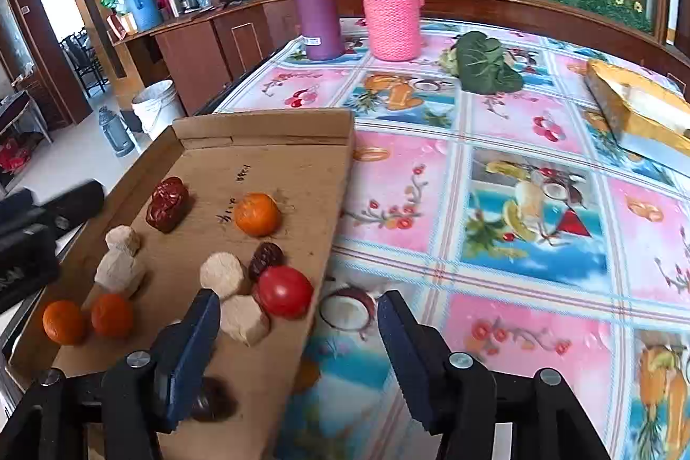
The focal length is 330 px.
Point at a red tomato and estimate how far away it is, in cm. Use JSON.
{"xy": [284, 291], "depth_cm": 17.4}
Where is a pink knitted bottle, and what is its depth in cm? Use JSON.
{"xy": [391, 4], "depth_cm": 34.9}
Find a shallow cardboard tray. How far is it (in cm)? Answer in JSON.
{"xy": [260, 120], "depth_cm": 30.1}
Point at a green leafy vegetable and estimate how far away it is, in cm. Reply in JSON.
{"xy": [485, 62], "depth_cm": 31.1}
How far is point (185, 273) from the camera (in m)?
0.224
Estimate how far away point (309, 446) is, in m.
0.134
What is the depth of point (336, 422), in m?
0.141
